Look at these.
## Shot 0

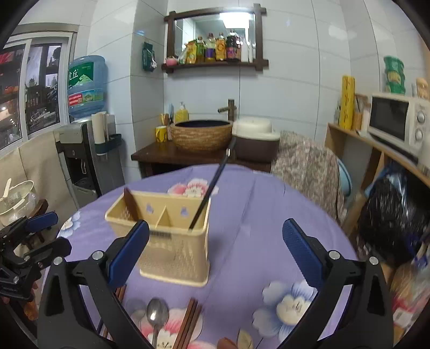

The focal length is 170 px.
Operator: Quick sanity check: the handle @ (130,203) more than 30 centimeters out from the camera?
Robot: no
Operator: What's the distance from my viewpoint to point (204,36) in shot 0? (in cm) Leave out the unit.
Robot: 91.4
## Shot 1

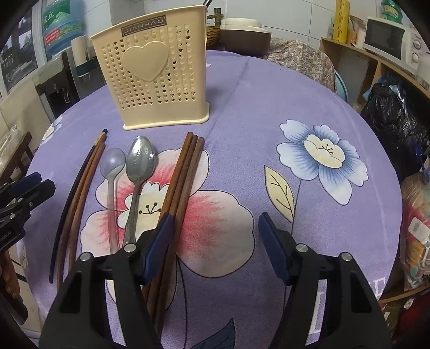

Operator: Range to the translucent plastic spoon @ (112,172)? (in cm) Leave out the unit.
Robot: 16.7
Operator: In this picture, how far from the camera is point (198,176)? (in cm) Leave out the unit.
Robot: 16.1
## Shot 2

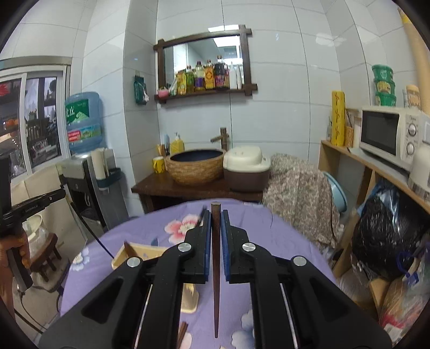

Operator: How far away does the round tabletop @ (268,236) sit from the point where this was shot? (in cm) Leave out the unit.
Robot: 48.8
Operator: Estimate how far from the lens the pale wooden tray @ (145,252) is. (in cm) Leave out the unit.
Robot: 28.6
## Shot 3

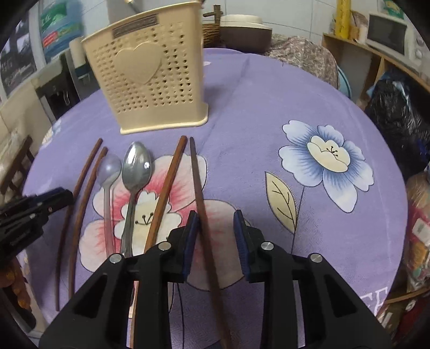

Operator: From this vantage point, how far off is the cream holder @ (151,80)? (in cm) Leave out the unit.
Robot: 15.6
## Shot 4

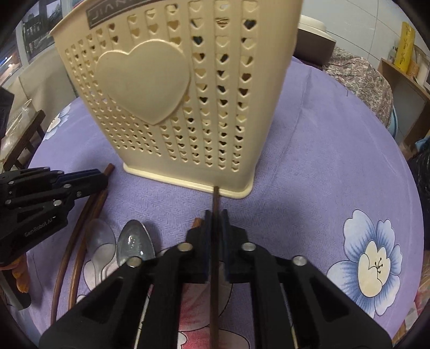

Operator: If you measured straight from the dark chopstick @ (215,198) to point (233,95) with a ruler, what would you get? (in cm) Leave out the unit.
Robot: 8.8
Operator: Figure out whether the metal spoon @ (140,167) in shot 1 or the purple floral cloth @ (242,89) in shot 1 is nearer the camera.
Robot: metal spoon
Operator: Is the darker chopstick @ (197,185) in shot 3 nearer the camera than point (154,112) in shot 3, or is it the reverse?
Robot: darker chopstick @ (197,185) in shot 3
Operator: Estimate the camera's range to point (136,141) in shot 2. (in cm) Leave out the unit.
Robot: 101.9
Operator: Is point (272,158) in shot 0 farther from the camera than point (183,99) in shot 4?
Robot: yes
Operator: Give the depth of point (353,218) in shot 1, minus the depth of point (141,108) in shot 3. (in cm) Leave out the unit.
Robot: -6.5
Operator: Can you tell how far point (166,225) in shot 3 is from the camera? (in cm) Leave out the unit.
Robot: 12.9
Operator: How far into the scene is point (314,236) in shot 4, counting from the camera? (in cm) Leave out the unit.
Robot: 11.5
